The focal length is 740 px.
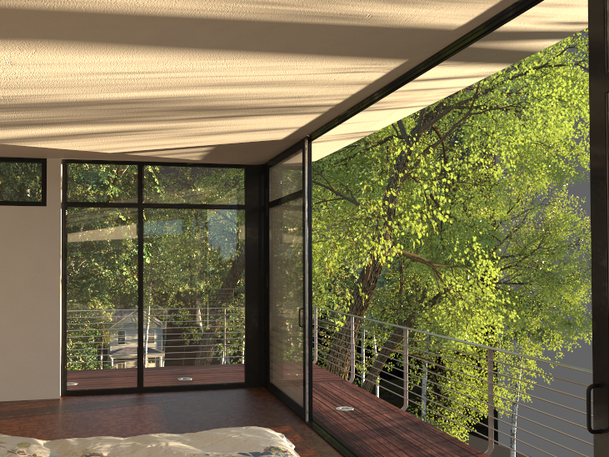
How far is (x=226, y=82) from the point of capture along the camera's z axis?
375 cm

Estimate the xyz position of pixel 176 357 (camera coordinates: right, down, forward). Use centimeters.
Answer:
(-139, 140, 799)

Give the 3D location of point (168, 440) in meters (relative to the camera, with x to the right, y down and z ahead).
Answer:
(-0.62, 0.96, 3.33)

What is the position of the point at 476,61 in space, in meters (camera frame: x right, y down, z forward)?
(0.99, -0.96, 4.24)

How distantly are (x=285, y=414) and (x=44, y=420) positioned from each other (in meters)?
2.14

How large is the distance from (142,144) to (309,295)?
2.04 metres

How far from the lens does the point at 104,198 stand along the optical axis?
310 inches

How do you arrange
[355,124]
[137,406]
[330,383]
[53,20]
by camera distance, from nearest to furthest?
[53,20], [355,124], [137,406], [330,383]

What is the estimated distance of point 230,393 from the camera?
784 cm

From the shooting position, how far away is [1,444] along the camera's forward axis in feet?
10.0

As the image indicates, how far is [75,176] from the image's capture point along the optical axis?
7819 millimetres

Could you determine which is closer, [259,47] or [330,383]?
[259,47]

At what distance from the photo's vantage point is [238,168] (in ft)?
27.1

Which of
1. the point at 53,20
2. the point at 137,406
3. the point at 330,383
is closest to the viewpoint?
the point at 53,20

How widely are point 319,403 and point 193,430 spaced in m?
1.54

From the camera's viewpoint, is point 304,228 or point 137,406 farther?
point 137,406

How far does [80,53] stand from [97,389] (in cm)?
565

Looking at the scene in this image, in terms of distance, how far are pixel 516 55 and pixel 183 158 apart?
337 cm

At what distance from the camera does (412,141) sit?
13.9 meters

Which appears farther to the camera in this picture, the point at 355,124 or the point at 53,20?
the point at 355,124

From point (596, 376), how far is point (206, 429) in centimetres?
427

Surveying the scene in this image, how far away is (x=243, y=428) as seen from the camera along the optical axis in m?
3.57

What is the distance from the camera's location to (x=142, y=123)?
14.9 feet
